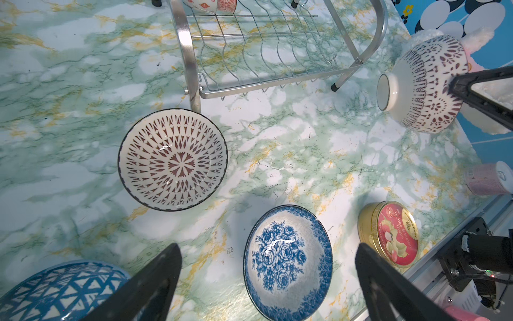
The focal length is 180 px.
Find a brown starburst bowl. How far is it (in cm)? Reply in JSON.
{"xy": [173, 152], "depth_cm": 25.0}
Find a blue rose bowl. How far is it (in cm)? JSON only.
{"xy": [287, 265], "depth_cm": 26.0}
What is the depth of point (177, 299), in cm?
21.8
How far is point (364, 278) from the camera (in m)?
0.087
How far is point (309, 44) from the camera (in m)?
0.436
